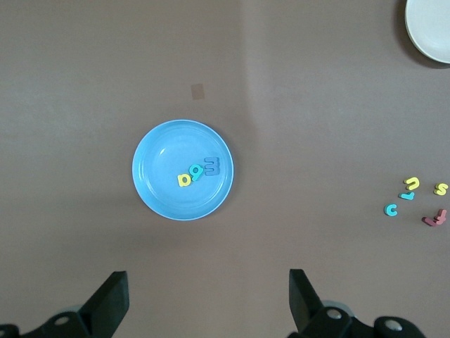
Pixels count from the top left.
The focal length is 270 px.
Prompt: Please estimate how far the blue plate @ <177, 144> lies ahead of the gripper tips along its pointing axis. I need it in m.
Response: 0.39 m

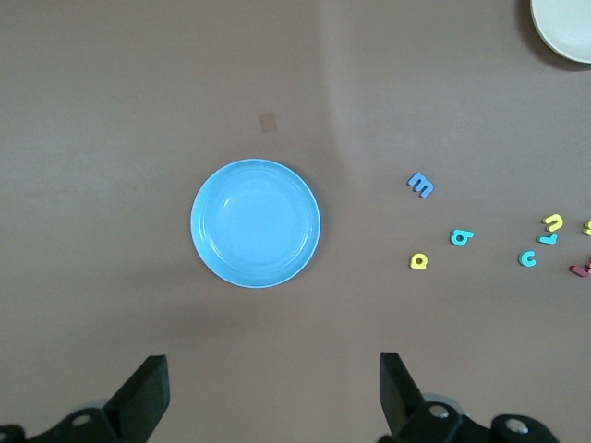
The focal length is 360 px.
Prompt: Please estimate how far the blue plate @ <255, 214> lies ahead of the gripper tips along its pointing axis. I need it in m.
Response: 0.40 m

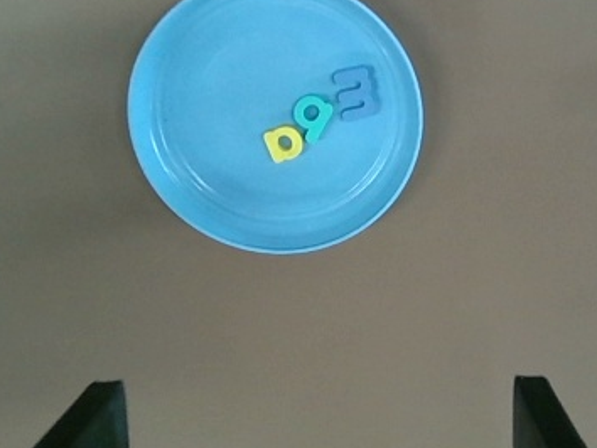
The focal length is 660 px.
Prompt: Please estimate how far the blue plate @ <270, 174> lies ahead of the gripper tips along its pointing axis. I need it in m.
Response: 0.31 m

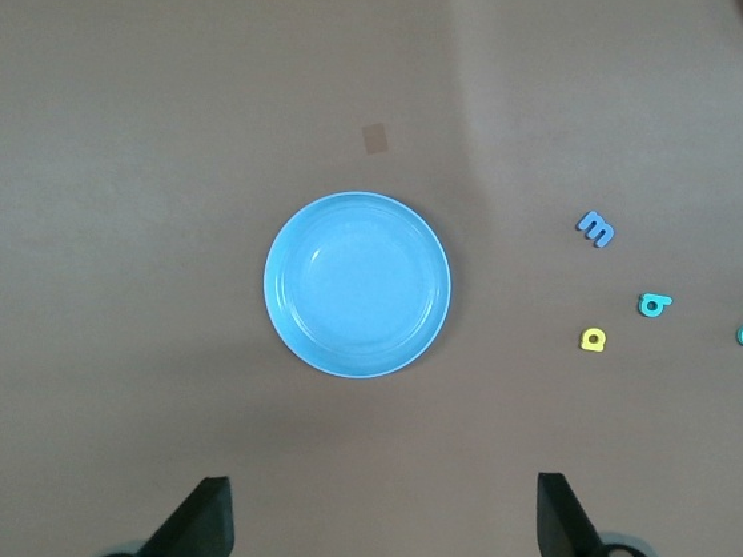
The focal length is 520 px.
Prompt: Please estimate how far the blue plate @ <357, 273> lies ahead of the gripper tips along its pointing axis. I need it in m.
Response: 0.40 m

